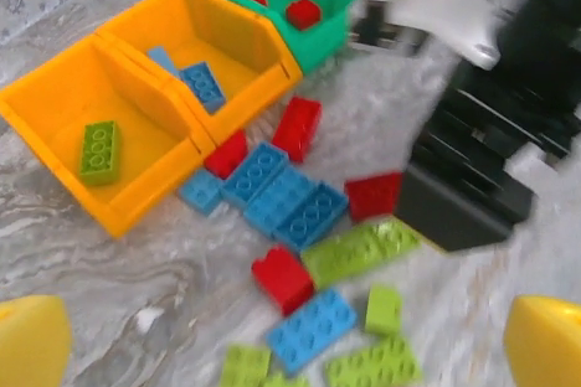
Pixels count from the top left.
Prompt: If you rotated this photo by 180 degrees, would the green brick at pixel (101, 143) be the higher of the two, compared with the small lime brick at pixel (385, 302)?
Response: no

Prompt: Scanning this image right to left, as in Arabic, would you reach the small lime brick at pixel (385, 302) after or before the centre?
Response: before

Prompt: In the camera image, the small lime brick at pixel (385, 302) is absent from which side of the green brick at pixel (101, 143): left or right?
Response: left

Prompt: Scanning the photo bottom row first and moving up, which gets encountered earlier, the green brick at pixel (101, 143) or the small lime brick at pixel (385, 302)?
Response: the small lime brick

